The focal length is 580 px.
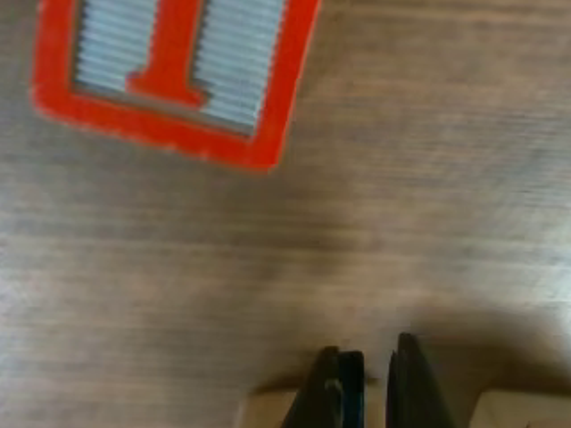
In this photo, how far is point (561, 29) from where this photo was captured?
89mm

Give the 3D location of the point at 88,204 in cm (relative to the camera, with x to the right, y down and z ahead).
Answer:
(-3.6, -0.2, 11.2)

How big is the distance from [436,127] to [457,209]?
0.016 m

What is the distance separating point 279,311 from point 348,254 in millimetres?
19

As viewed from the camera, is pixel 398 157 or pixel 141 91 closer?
pixel 141 91

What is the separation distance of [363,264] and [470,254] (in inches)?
0.81

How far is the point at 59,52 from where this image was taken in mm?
69

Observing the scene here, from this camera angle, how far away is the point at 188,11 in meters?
0.065

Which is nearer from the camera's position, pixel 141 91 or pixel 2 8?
pixel 141 91

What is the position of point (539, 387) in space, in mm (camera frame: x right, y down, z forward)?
(54, 37, 120)

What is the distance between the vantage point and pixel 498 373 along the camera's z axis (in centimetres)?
11.9

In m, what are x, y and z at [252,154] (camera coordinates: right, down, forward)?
(-0.004, -0.007, 0.072)

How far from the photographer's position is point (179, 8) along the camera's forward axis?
65 mm

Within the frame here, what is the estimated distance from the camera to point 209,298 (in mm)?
118

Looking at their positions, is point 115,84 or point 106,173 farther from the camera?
point 106,173

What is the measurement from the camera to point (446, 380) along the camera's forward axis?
12.1cm

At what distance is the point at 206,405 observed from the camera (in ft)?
0.425

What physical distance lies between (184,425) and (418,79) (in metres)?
0.090

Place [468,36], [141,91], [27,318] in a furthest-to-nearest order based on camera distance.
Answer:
[27,318] > [468,36] > [141,91]

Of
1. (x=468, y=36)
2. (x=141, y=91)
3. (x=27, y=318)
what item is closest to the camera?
(x=141, y=91)

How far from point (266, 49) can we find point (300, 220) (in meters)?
0.047

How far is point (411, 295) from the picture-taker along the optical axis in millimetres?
113
